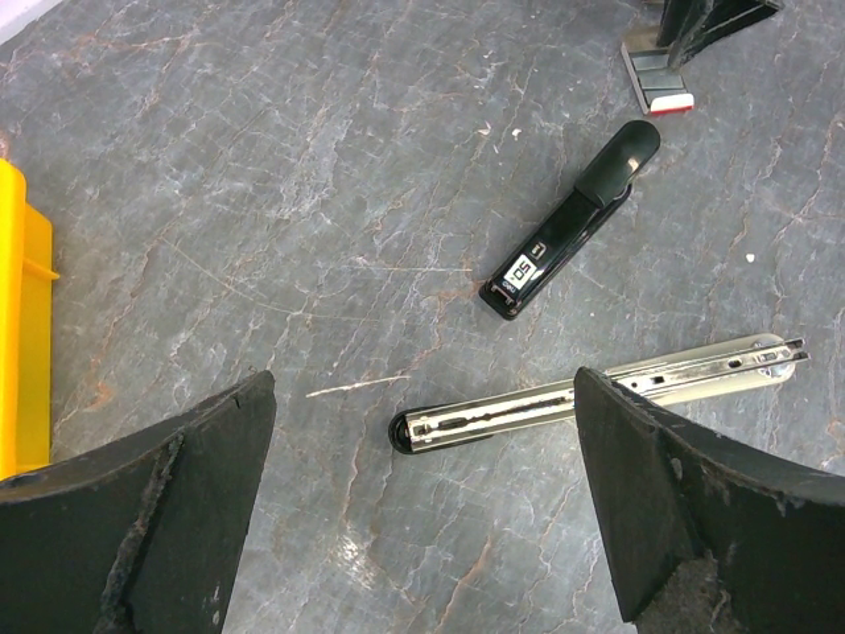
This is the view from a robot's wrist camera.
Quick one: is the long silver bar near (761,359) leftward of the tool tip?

no

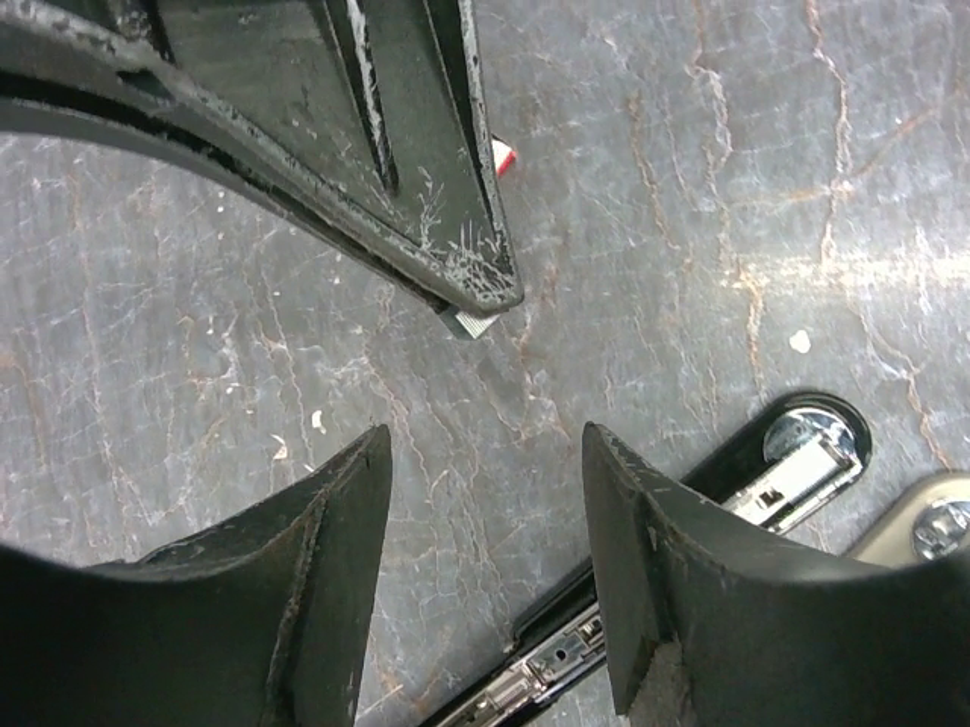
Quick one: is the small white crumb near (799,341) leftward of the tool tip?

no

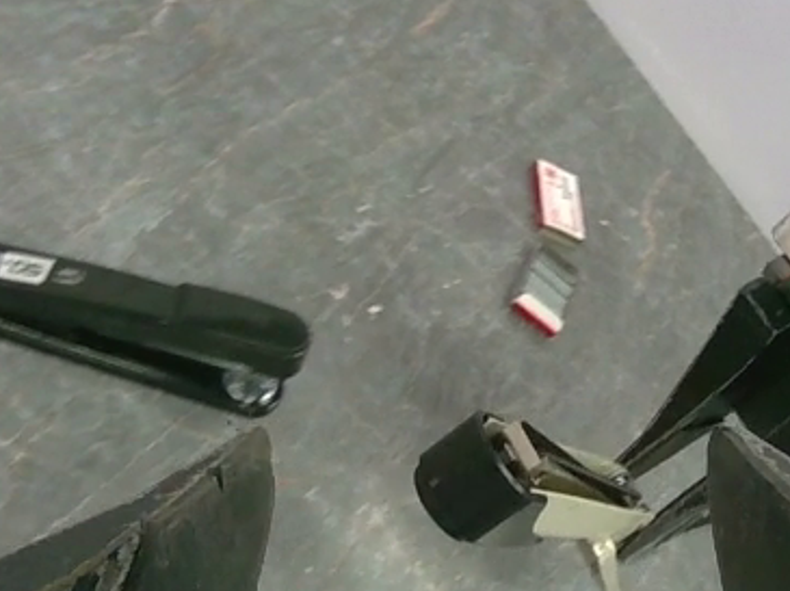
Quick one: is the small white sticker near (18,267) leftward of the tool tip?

yes

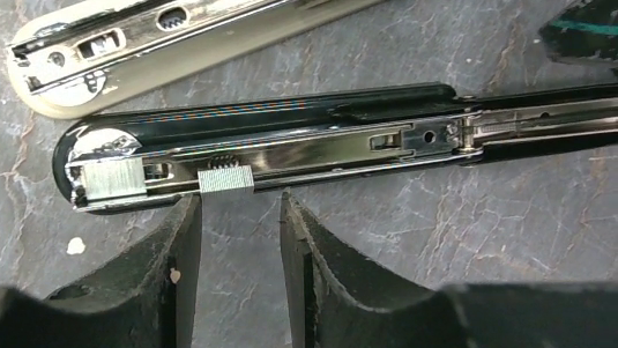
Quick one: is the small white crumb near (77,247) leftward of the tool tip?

yes

